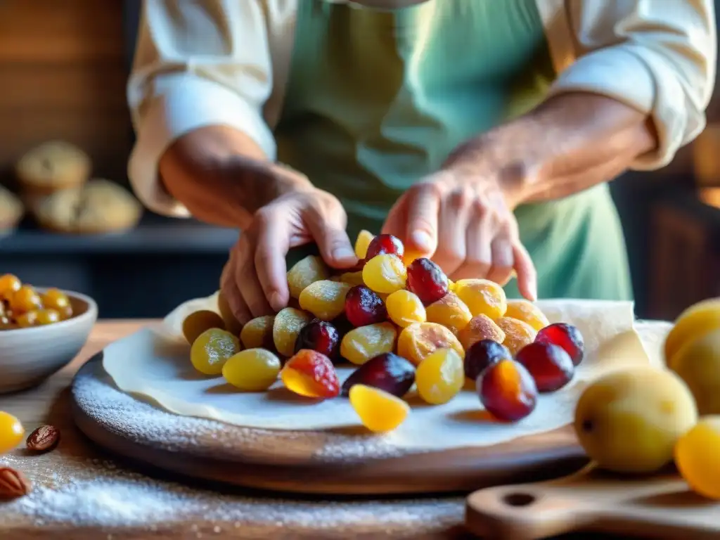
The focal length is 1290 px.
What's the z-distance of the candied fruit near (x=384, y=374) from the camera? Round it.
around 90 cm

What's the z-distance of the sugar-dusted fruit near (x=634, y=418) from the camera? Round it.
around 78 cm

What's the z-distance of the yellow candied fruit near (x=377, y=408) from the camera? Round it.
around 85 cm

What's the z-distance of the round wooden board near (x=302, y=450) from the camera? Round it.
around 84 cm

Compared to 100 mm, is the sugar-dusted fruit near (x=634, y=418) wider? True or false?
false

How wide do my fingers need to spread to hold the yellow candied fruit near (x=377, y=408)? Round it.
around 3 cm

